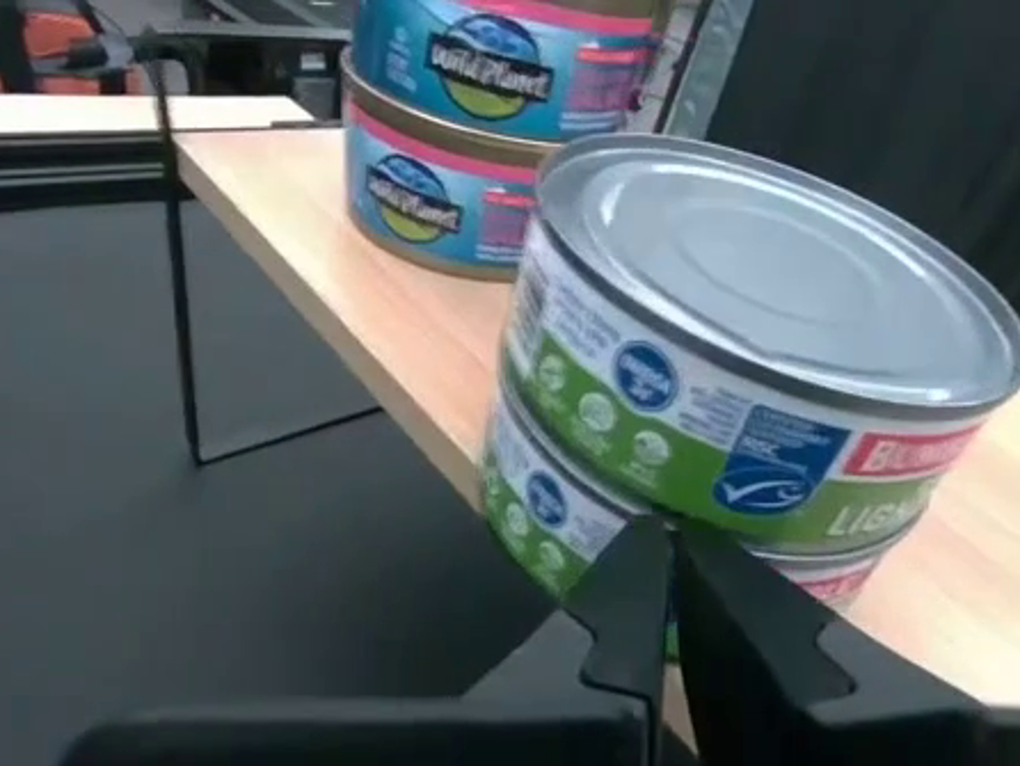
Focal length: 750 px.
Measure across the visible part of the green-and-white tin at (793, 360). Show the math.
True span ≈ 7.5 cm
Endpoints: (522, 267), (978, 424)
Apparent span = √((978 − 522)² + (424 − 267)²) = 482 px
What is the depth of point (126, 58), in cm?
170.5
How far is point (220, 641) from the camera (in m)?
0.265
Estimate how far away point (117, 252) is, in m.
0.416
